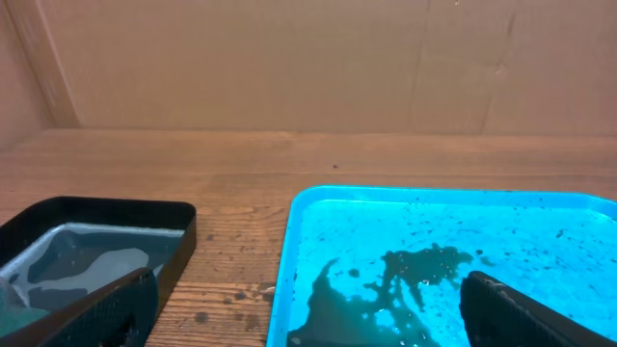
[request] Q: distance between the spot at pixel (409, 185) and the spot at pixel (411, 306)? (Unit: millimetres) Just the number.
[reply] 210
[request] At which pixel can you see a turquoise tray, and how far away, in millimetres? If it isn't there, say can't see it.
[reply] (501, 240), 345 millimeters
